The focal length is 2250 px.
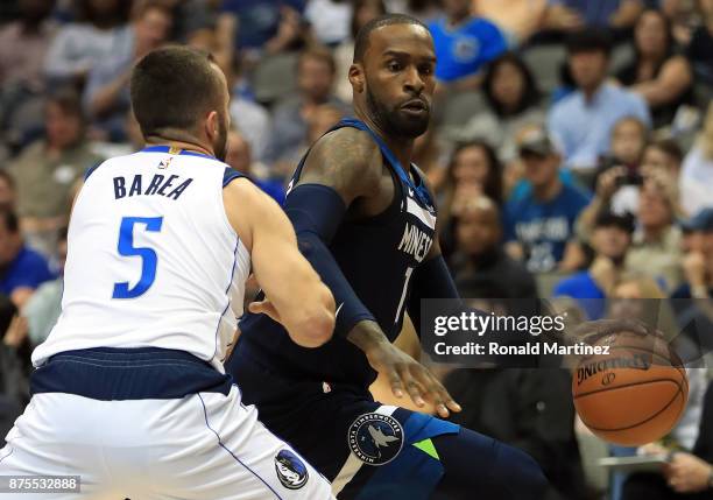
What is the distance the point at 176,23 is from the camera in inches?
875

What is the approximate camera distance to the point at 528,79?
1896 centimetres

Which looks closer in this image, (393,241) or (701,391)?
(393,241)

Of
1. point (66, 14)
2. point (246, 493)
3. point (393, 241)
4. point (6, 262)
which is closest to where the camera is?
point (246, 493)

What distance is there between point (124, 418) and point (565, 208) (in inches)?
415

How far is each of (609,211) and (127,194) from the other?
29.1 feet

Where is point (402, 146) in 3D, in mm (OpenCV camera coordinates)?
(169, -381, 8290)

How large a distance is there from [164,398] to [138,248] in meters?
0.49

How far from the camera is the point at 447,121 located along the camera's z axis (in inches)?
780

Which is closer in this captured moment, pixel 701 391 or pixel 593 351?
pixel 593 351

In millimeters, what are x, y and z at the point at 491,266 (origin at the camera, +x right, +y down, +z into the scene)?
(847, 103, 14186)

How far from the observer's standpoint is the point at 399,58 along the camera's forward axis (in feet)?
26.6

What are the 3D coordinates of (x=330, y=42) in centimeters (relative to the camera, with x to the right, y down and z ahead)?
(-26, -209, 2268)

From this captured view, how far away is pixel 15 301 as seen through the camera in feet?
50.7

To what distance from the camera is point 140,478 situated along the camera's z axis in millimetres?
6265

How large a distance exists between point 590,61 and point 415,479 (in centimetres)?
1122

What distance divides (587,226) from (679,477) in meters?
5.17

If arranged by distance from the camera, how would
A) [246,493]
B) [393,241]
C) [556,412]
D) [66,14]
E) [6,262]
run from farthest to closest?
[66,14], [6,262], [556,412], [393,241], [246,493]

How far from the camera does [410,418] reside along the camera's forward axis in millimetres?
7691

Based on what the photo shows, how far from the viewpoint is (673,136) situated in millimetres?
18299

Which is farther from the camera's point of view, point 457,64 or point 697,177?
point 457,64

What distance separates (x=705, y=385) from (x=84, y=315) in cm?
563

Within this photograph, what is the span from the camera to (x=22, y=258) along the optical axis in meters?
16.1
